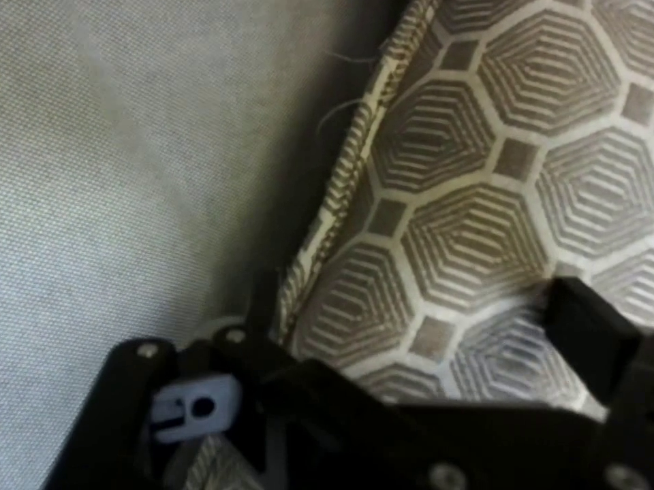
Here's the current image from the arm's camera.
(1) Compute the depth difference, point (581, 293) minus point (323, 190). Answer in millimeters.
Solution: -103 millimetres.
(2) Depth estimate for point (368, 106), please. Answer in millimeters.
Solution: 190 millimetres.
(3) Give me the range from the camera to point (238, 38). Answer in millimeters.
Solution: 213 millimetres.
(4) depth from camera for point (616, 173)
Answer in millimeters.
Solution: 171 millimetres.
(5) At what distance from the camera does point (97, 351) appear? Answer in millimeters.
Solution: 183 millimetres.
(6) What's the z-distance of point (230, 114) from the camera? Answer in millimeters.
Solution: 213 millimetres.
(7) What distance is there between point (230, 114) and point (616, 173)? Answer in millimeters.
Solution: 148 millimetres.
